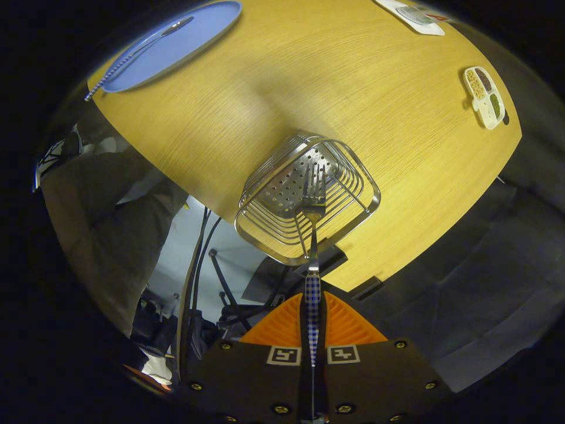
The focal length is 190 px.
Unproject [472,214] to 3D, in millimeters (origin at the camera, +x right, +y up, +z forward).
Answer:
(621, -1, 407)

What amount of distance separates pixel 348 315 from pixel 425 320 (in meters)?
0.66

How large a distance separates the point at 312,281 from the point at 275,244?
14.8 centimetres

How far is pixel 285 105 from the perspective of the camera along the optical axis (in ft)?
0.58

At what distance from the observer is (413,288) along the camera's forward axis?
0.51 m

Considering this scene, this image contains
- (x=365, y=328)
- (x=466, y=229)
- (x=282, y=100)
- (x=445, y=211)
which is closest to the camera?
(x=365, y=328)

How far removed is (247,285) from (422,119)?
1374mm

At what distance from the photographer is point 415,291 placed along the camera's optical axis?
0.50 meters

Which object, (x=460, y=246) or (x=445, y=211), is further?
(x=460, y=246)

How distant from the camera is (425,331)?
402 mm

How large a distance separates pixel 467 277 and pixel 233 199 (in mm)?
727

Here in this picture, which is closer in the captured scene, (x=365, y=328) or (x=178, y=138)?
(x=365, y=328)

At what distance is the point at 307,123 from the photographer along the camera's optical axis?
0.626ft

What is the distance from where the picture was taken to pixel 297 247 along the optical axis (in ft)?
0.92

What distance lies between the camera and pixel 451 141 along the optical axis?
196 millimetres

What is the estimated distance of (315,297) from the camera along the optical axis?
0.12m

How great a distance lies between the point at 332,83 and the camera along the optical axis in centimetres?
16.4

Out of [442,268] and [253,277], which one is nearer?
[442,268]

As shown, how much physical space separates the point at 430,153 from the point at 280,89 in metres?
0.23

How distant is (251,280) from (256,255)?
0.24m

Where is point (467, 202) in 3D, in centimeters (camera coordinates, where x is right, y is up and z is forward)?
(38.2, 2.9, 26.5)

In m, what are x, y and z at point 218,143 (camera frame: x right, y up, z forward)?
(-0.074, 0.086, 0.196)

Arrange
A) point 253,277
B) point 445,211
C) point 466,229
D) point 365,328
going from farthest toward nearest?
1. point 253,277
2. point 466,229
3. point 445,211
4. point 365,328
